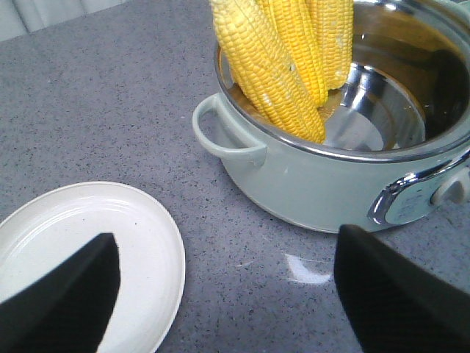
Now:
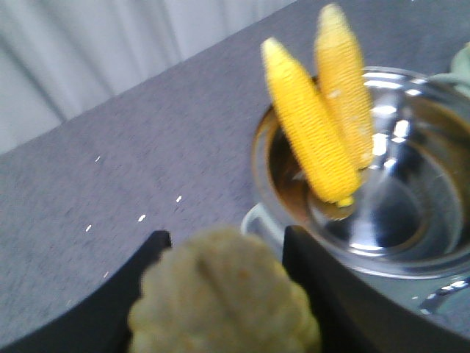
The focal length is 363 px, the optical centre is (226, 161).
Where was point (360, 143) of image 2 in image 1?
[335, 56]
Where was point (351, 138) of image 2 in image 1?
[324, 50]
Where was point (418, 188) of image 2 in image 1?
[385, 117]
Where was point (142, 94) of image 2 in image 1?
[116, 15]
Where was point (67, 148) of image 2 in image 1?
[27, 55]
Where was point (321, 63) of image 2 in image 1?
out of view
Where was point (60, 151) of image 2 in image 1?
[19, 58]
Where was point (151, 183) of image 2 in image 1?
[112, 97]
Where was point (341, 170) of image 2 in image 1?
[309, 80]
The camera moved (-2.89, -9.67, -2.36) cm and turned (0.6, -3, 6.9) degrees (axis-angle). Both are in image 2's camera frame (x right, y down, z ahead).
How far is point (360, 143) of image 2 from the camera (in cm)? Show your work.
In image 1: (335, 56)
Lens distortion: small
With the camera's turn undone = (335, 56) rotated by (-0.6, 3, -6.9) degrees = (342, 45)
Parallax in y = 45 - 143 = -98 px
Pixels from centre = 45 - 161 = -116 px
Depth = (focal length * move down - pixels from centre * move ahead) / parallax = (363 * (-9.67) - (-116) * (-2.36)) / (-98) = (-3510.21 - 273.76) / (-98) = -3783.97 / (-98) = 38.6 cm
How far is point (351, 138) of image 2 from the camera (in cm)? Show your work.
In image 1: (324, 50)
Lens distortion: small
With the camera's turn undone = (324, 50) rotated by (-0.6, 3, -6.9) degrees = (330, 40)
Parallax in y = 40 - 138 = -98 px
Pixels from centre = 40 - 161 = -121 px
Depth = (focal length * move down - pixels from centre * move ahead) / parallax = (363 * (-9.67) - (-121) * (-2.36)) / (-98) = (-3510.21 - 285.56) / (-98) = -3795.77 / (-98) = 38.7 cm
